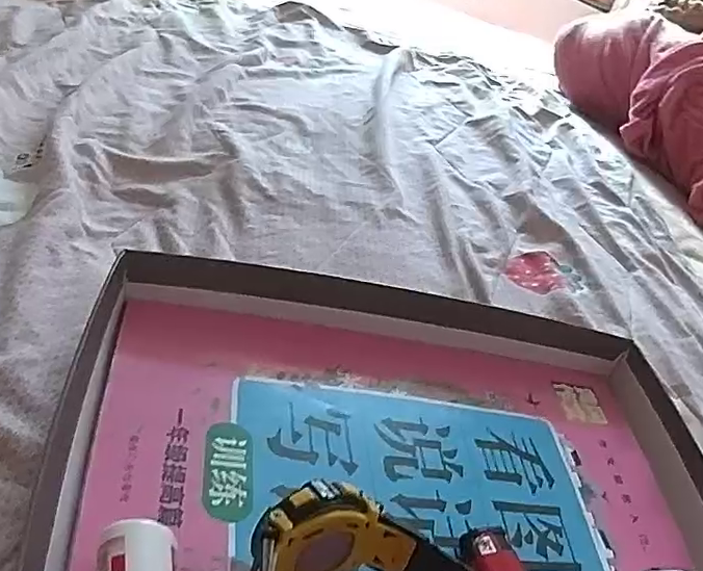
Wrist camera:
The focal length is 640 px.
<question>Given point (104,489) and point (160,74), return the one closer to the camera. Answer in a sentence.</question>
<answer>Looking at point (104,489) and point (160,74), the camera sits closer to point (104,489).</answer>
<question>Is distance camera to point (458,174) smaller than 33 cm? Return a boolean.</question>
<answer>False</answer>
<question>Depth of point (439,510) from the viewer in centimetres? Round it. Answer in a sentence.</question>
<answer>From the viewpoint of this photo, point (439,510) is 26 cm away.</answer>
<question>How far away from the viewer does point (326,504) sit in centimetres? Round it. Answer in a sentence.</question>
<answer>Relative to the camera, point (326,504) sits at a depth of 19 cm.</answer>
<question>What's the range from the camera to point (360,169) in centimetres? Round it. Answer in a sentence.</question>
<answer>Measured from the camera, point (360,169) is 53 cm away.</answer>
